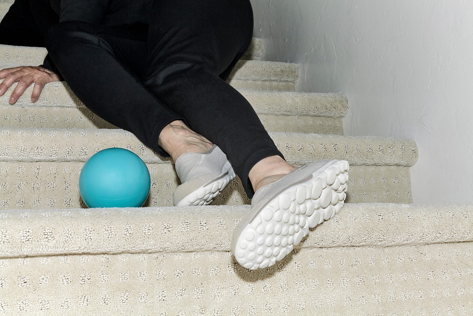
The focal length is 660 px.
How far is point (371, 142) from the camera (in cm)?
168.9
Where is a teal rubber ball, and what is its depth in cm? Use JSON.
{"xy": [115, 180], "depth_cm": 138.5}
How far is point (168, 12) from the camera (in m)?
1.430
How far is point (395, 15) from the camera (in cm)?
172.1
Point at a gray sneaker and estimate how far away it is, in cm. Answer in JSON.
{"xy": [289, 212], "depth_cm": 116.4}
